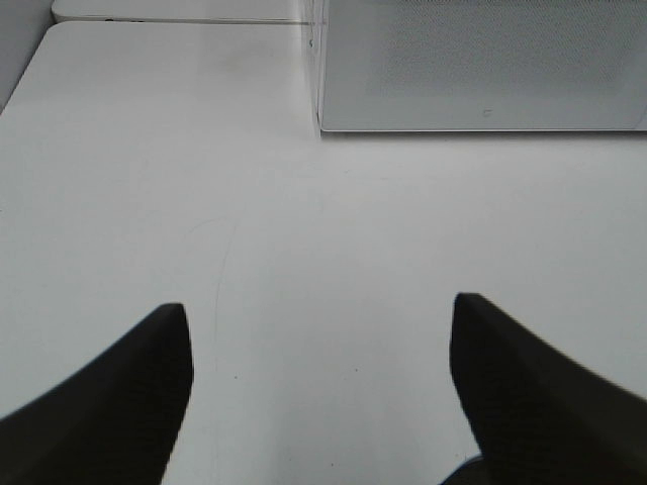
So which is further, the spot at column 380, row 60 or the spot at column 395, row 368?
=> the spot at column 380, row 60
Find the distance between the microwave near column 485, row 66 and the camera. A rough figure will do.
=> 20 inches
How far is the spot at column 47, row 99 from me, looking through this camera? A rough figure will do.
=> 24 inches
